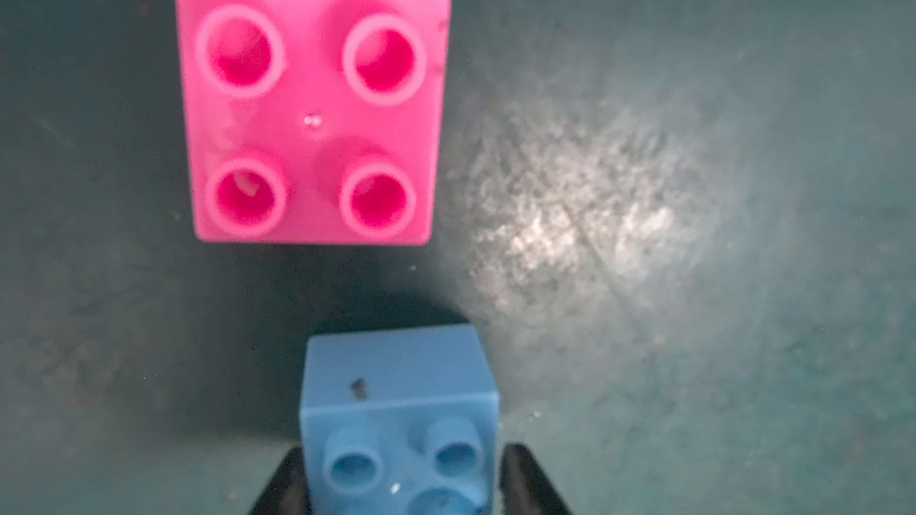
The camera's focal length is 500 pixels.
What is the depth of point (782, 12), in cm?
8.0
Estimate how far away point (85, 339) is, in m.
0.088
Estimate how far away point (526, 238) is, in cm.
9.0
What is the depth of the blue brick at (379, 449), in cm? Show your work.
Actual size ~ 3.1 cm
Edges: (304, 455), (496, 440)
Apparent size = sqrt((496 - 304)**2 + (455 - 440)**2) = 193 px
Depth = focal length * actual size / apparent size = 500 * 3.1 / 193 = 8.0 cm
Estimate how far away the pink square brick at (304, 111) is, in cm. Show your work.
Actual size ~ 3.1 cm
Edges: (184, 103), (440, 121)
Apparent size = sqrt((440 - 184)**2 + (121 - 103)**2) = 257 px
Depth = focal length * actual size / apparent size = 500 * 3.1 / 257 = 6.0 cm
